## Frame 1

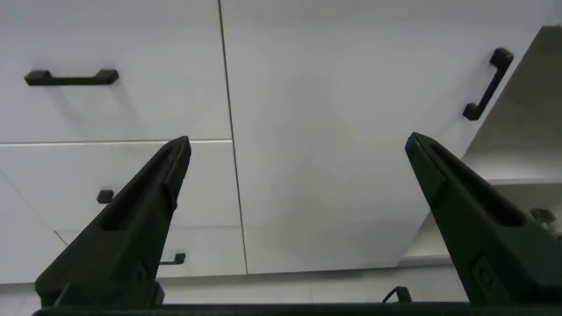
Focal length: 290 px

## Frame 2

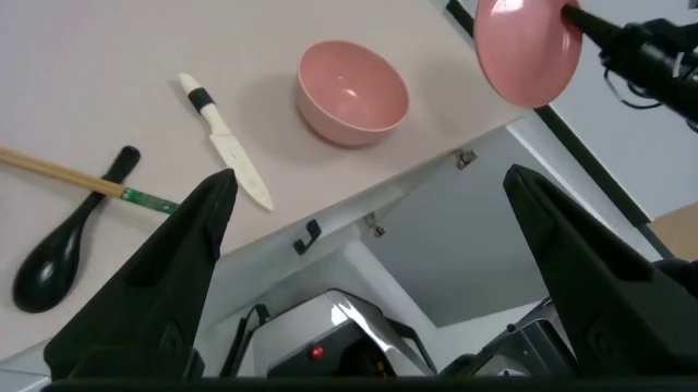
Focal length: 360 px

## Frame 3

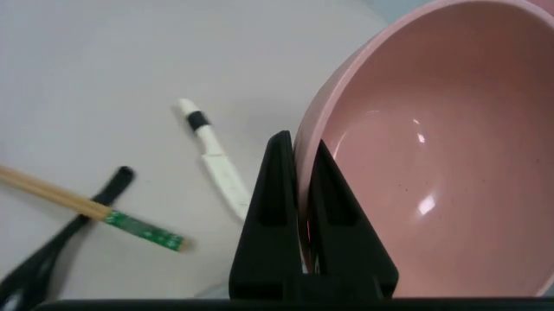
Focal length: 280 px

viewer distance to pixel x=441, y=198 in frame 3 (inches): 6.4
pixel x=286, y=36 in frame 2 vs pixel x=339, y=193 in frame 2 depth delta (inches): 3.9
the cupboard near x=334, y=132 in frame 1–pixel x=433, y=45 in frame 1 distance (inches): 6.7
